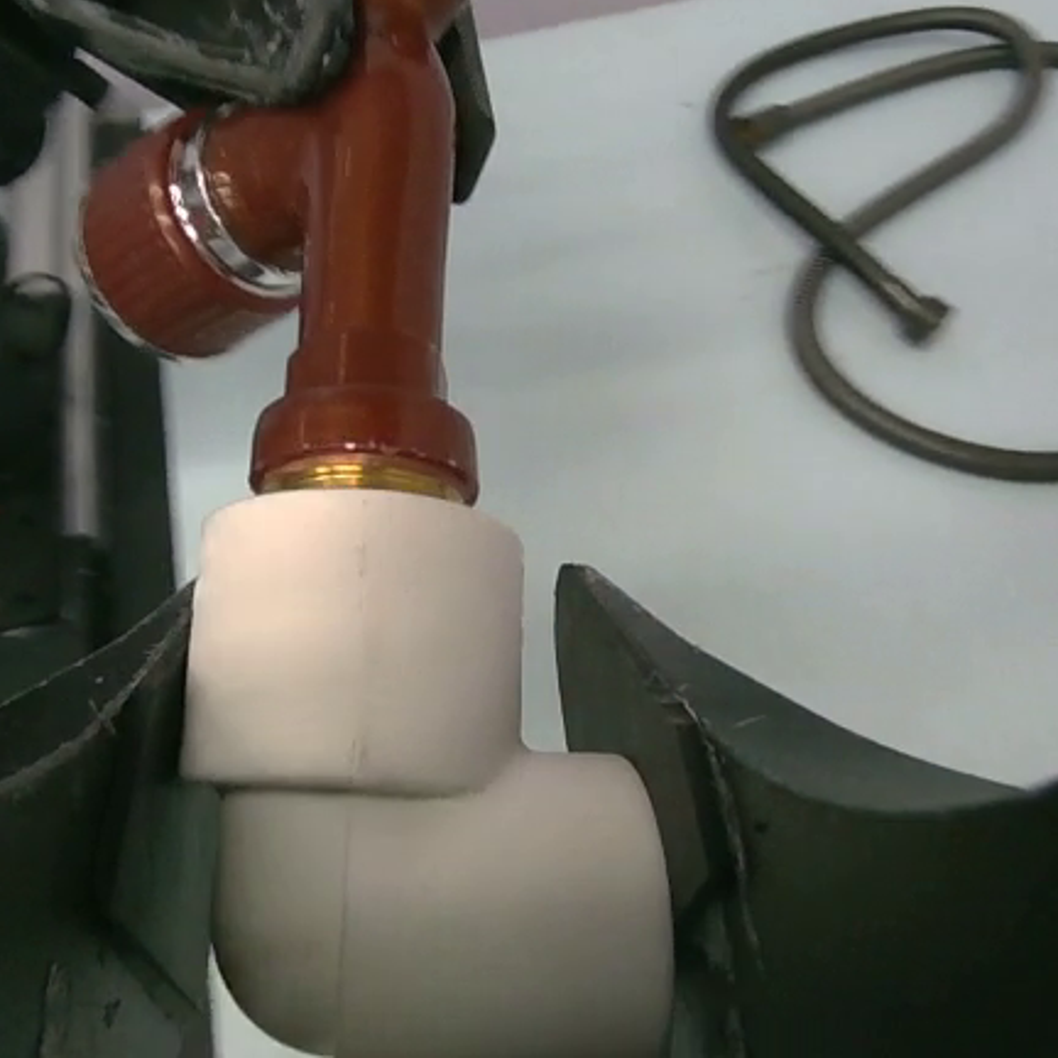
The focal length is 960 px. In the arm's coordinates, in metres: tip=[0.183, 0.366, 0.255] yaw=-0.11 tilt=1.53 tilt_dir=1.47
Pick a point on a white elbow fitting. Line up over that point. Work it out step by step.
White elbow fitting: pixel (442, 892)
Going straight down, the gripper lands at: (404, 584)
Gap right in the image ≈ 0.007 m
Gap up in the image ≈ -0.054 m
Image right, in the arm's axes = (cos(yaw), sin(yaw)) = (cos(-0.11), sin(-0.11)) = (0.994, -0.110)
Image up, in the arm's axes = (-sin(yaw), cos(yaw)) = (0.110, 0.994)
Move = gap right × image right + gap up × image up = 0.007 × (0.994, -0.110) + (-0.054) × (0.110, 0.994) = (0.001, -0.054) m
Target = tip + move = (0.183, 0.366) + (0.001, -0.054) = (0.184, 0.312) m
Length of the move = √(0.001² + (-0.054)²) = 0.054 m
Lined up already (within 0.02 m)? 0.054 ≥ 0.02, so no
